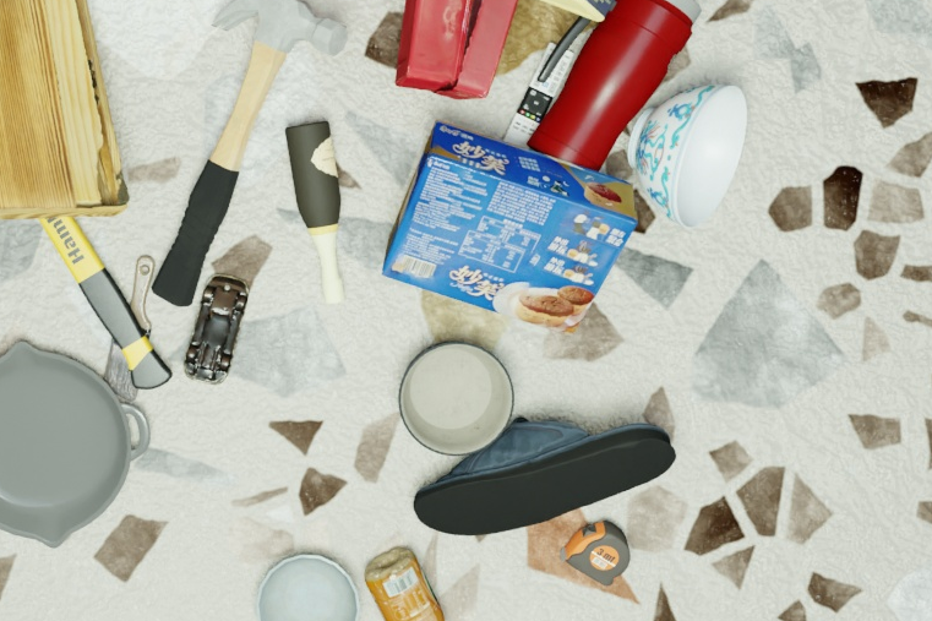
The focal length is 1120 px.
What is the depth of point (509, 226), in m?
1.060
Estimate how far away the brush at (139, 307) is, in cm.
116.0
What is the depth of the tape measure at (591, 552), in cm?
117.3
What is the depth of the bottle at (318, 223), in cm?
113.7
